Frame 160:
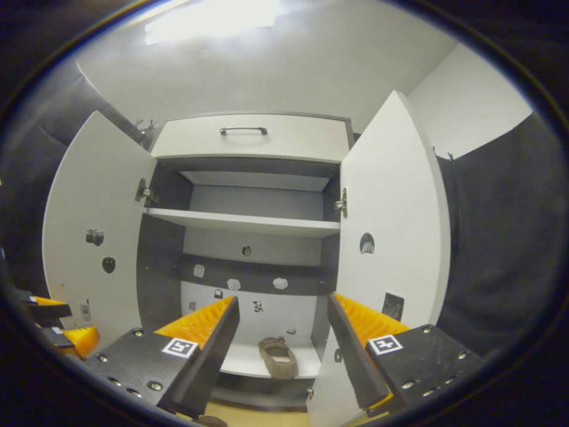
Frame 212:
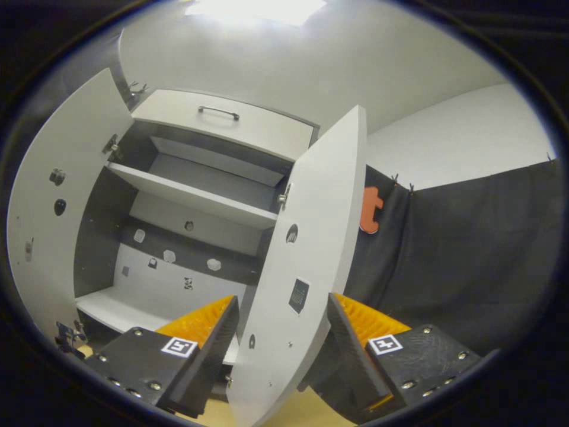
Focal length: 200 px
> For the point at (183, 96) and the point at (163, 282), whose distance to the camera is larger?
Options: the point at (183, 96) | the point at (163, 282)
the point at (163, 282)
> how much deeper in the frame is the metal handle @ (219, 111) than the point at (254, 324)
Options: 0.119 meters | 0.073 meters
0.119 meters
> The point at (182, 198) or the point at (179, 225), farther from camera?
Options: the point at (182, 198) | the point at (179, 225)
the point at (179, 225)
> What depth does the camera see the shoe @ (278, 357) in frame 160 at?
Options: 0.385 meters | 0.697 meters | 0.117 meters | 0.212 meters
0.385 meters
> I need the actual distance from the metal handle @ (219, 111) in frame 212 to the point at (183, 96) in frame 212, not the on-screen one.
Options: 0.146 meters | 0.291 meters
0.146 meters
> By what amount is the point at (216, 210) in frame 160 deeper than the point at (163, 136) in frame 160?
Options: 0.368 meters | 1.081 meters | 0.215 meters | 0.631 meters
0.215 meters
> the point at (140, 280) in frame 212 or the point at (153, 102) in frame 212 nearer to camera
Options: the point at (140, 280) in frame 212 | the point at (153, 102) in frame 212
the point at (153, 102) in frame 212
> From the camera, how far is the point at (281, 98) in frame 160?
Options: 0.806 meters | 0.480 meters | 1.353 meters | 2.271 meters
1.353 meters
